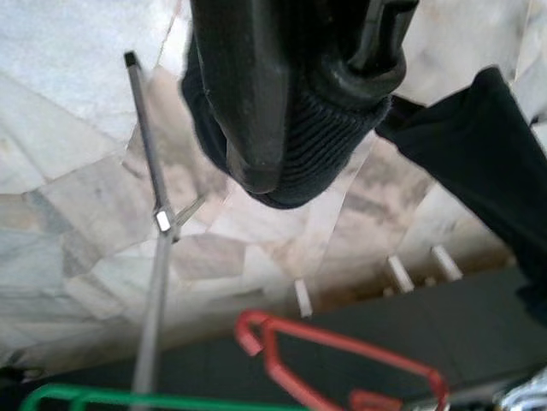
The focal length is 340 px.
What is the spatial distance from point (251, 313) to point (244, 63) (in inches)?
11.06

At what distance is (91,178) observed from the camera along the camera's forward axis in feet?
3.063

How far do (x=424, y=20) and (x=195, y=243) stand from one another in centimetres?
90.6

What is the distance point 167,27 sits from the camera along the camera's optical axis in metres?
0.726

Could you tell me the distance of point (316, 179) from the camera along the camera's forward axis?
89 mm

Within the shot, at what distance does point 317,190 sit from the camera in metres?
0.103

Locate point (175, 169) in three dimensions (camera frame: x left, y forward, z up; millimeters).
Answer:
(268, 954, 115)

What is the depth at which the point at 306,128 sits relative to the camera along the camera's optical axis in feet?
0.231

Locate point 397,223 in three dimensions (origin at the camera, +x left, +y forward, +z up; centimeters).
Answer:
(-46.6, 128.3, -4.4)

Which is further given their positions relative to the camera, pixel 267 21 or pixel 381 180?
pixel 381 180

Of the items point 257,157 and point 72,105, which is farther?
point 72,105

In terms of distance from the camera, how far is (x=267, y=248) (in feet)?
4.095

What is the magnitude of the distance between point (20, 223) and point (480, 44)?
1.341 meters

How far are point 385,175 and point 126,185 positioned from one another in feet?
2.596

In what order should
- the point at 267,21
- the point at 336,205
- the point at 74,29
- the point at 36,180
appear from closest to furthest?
the point at 267,21 → the point at 74,29 → the point at 36,180 → the point at 336,205

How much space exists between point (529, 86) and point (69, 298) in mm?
1637

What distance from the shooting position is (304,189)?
0.312 feet

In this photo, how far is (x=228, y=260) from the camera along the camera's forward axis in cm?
125.4

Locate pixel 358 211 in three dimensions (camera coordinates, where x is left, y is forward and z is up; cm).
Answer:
(-30.2, 120.5, -0.2)

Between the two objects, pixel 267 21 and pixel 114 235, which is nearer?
pixel 267 21

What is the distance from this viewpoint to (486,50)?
2.868 ft

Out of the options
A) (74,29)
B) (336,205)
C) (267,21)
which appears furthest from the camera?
(336,205)

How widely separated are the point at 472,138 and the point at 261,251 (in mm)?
947
